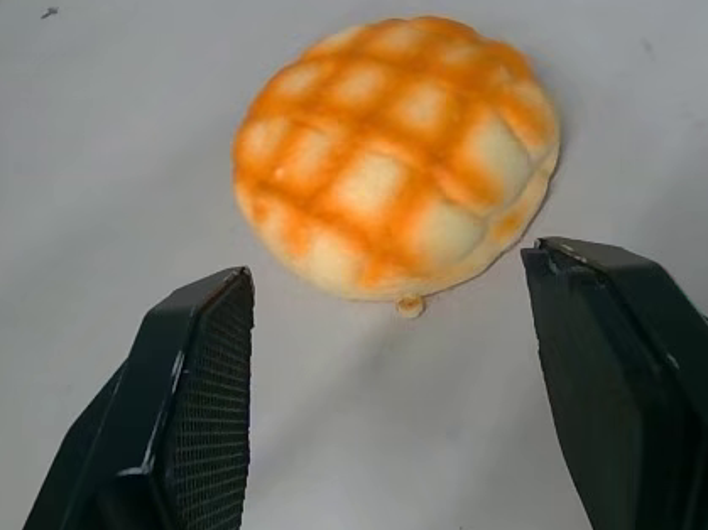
Query: Width of the orange snack please.
Result: Approx. 90mm.
Query: Give the depth of the orange snack relative to the camera.
Result: Approx. 175mm.
